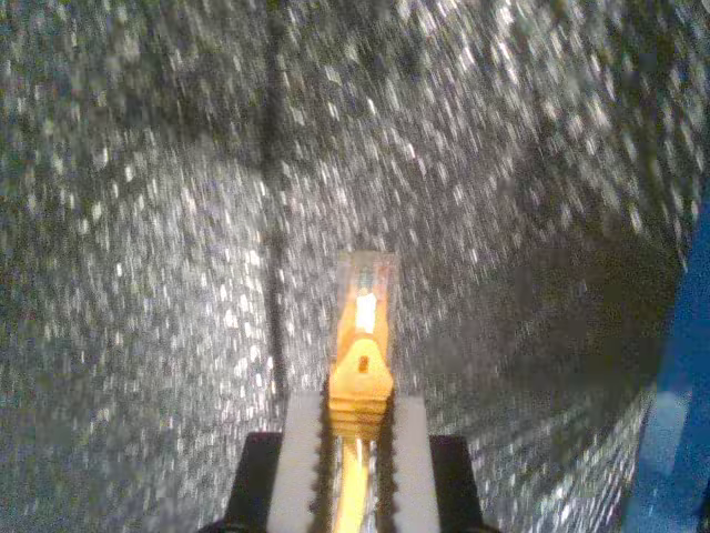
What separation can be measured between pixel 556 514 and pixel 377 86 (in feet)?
0.81

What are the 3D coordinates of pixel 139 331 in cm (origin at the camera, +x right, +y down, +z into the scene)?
(-8.4, 2.5, 25.4)

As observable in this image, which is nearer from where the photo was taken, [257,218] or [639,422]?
[257,218]

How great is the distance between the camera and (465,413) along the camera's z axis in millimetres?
312

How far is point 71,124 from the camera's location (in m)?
0.21

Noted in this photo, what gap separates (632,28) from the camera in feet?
0.77

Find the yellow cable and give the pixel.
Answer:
[362, 378]

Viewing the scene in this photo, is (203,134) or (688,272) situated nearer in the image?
(203,134)

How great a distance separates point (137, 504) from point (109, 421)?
0.05 metres

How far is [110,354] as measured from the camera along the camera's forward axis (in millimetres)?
256

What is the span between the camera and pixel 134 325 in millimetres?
253

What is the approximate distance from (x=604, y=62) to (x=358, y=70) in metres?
0.09

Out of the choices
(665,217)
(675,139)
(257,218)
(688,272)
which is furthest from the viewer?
(688,272)

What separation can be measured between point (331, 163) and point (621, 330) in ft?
0.54

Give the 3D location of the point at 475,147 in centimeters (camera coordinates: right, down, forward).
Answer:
(4.1, -4.2, 24.5)

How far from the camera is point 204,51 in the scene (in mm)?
207

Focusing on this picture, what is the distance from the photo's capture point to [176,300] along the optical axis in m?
0.25

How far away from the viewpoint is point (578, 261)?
0.940 feet
